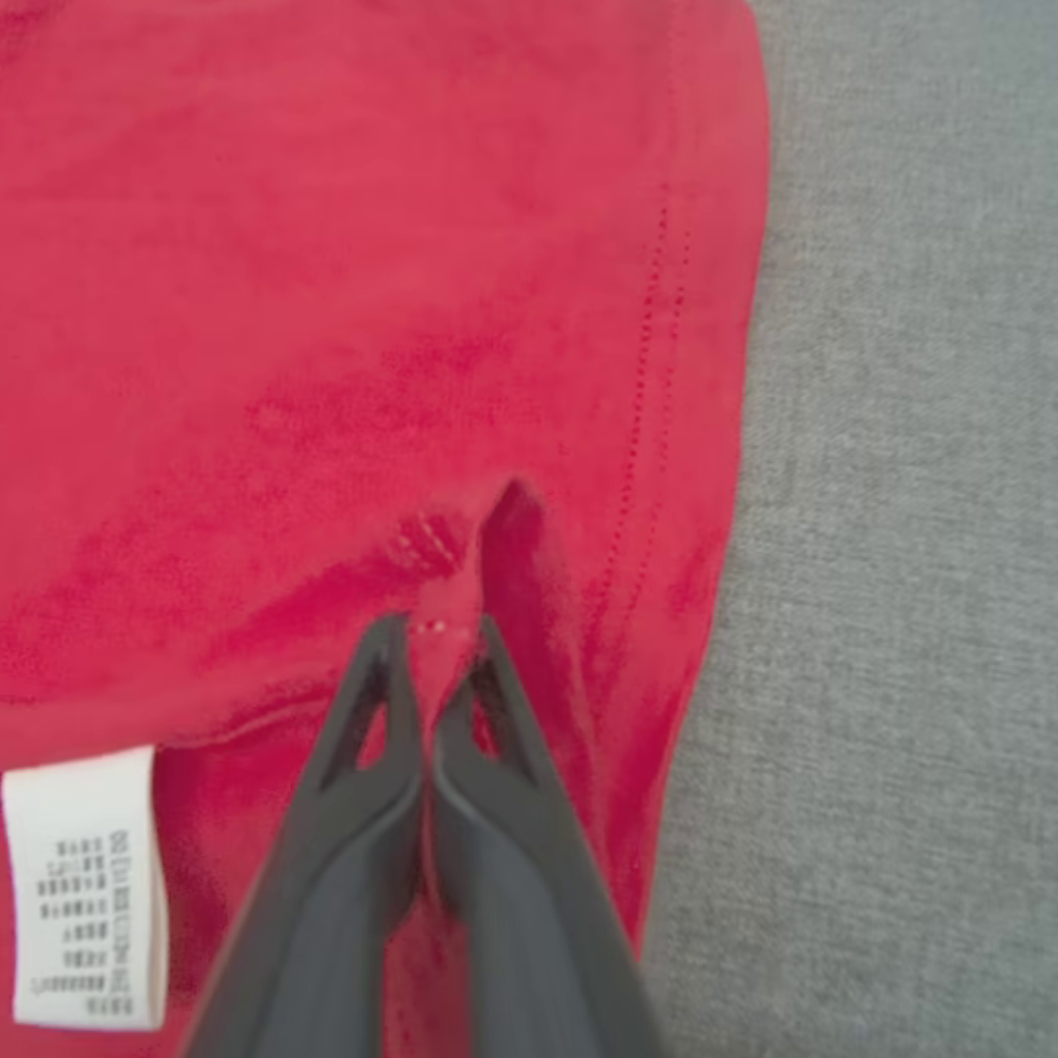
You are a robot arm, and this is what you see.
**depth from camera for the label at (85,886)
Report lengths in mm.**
119 mm

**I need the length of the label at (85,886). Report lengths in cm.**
3.2 cm

